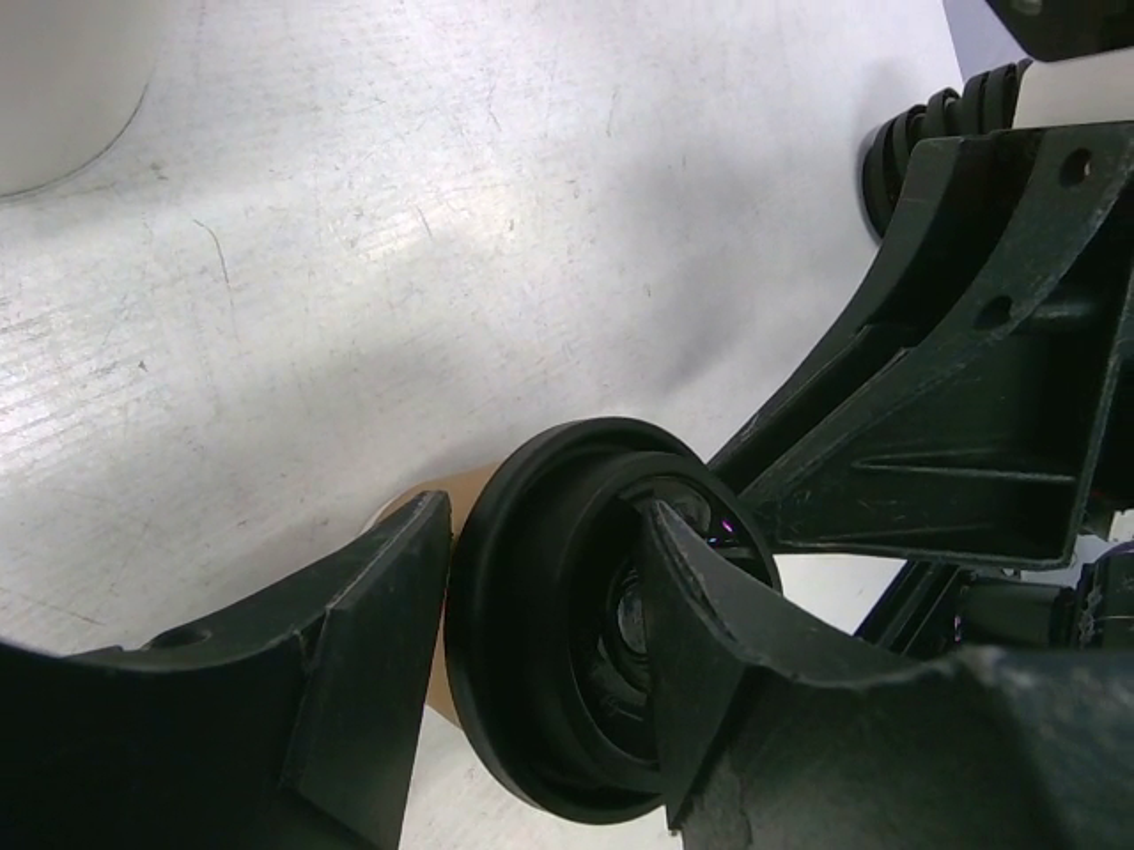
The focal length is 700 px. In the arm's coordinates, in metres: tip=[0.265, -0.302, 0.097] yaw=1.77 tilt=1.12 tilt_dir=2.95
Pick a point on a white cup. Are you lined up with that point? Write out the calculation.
White cup: at (77, 57)
Going straight down, the gripper lands at: (539, 513)
Offset right in the image ~ -0.086 m
Offset up in the image ~ 0.109 m
Image right, in the arm's axes = (cos(yaw), sin(yaw)) = (cos(1.77), sin(1.77)) = (-0.198, 0.980)
Image up, in the arm's axes = (-sin(yaw), cos(yaw)) = (-0.980, -0.198)
Move = offset right * image right + offset up * image up = -0.086 * (-0.198, 0.980) + 0.109 * (-0.980, -0.198) = (-0.090, -0.106) m
Goal = tip + move = (0.265, -0.302) + (-0.090, -0.106) = (0.175, -0.408) m
Distance to move = sqrt((-0.090)**2 + (-0.106)**2) = 0.139 m
Lined up (within 0.02 m)? 0.139 >= 0.02, so no
